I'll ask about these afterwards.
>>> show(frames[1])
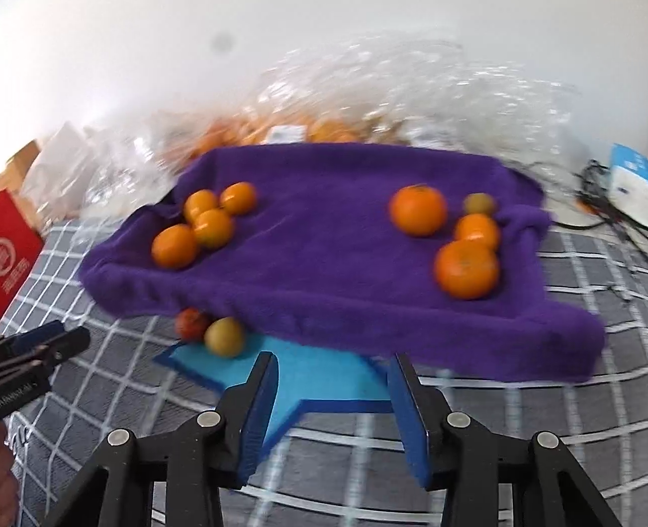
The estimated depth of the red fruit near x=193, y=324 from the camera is 0.189 metres.
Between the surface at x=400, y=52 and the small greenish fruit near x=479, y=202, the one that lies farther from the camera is the surface at x=400, y=52.
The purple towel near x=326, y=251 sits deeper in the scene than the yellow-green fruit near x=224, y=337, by 0.060 metres.
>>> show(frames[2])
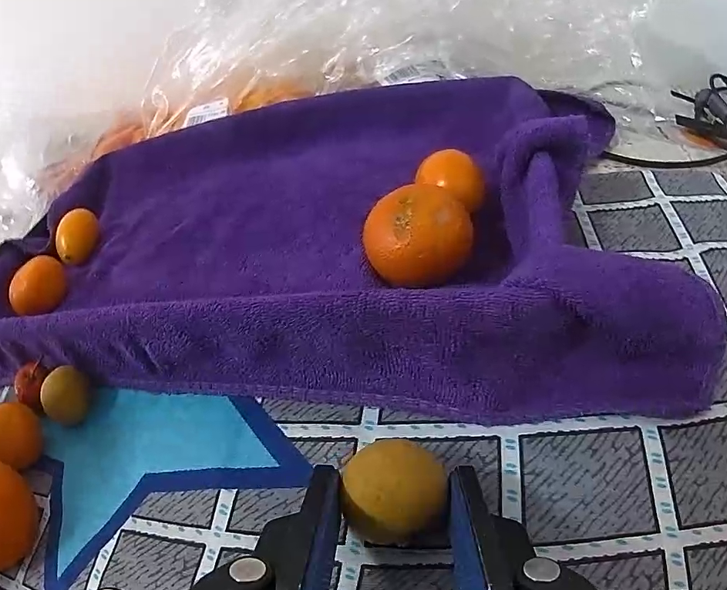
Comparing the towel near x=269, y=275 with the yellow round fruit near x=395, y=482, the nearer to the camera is the yellow round fruit.
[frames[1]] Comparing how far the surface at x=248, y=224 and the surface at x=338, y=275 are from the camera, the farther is the surface at x=248, y=224.
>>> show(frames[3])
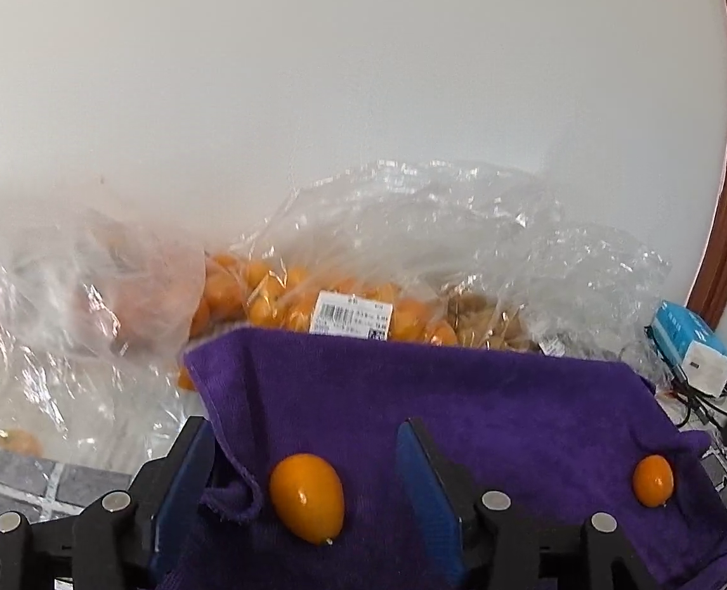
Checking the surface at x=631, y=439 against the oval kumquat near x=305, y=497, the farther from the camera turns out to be the surface at x=631, y=439.
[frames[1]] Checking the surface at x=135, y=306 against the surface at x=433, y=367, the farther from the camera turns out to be the surface at x=135, y=306.
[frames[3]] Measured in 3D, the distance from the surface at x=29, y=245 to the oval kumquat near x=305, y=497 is 0.241 metres.
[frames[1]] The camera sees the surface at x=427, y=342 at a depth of 0.158 metres.
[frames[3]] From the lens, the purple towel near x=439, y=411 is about 0.245 metres away.
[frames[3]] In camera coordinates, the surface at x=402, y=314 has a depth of 0.298 metres.
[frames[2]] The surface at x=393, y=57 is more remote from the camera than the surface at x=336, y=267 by 0.119 metres.
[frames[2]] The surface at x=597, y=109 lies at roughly 0.245 metres from the camera.
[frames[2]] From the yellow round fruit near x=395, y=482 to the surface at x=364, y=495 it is 0.008 metres.
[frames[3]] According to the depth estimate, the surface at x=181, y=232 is 0.346 metres from the camera.
